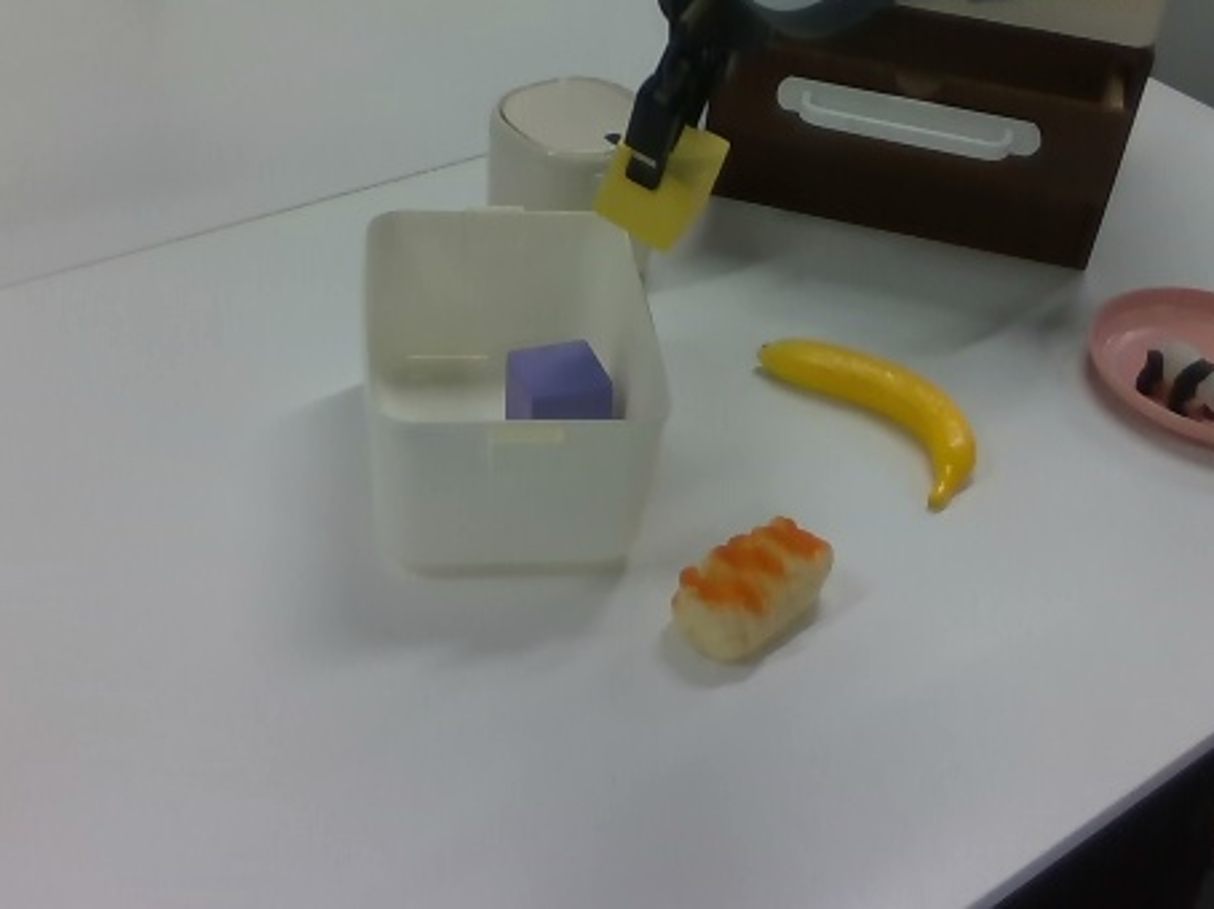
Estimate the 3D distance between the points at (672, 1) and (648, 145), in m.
0.093
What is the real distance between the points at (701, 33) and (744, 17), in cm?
2.7
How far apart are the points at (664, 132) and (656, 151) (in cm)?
2.1
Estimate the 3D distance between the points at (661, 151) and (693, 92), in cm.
4.2
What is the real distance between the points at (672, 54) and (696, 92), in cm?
3.7
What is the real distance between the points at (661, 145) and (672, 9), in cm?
8.3
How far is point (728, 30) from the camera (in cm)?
94.2
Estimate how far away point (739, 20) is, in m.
0.937
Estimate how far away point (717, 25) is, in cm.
94.0
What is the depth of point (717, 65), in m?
0.981
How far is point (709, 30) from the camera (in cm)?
94.4
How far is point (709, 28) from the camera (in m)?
0.943
